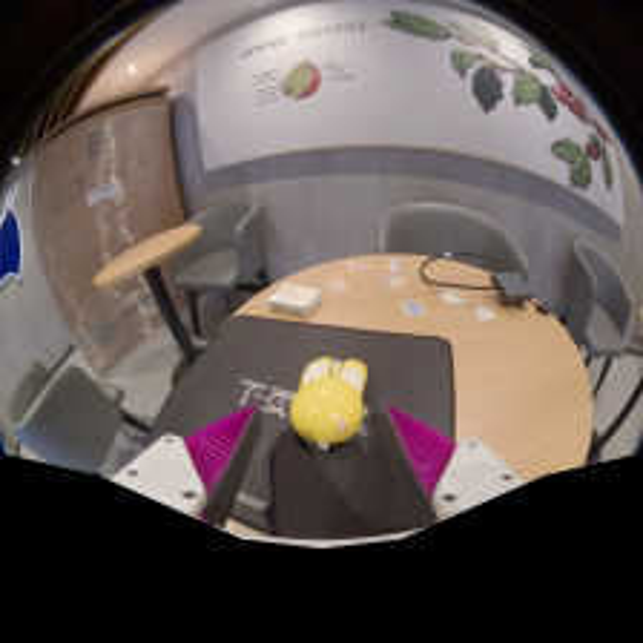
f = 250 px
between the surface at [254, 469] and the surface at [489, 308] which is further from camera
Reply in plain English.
When the surface at [254, 469] and the surface at [489, 308] are compared by camera distance, the farther is the surface at [489, 308].
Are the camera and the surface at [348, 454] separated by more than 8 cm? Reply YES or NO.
YES
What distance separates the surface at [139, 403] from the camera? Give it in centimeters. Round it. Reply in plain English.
The surface at [139, 403] is at a depth of 112 cm.
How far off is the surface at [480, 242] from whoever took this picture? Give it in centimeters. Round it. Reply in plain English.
From the lens, the surface at [480, 242] is about 92 cm away.
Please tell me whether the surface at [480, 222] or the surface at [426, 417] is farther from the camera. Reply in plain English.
Between the surface at [480, 222] and the surface at [426, 417], the one lying at greater depth is the surface at [480, 222].
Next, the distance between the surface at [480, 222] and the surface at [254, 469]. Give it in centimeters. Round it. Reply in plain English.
Going straight from the surface at [480, 222] to the surface at [254, 469] covers 120 cm.
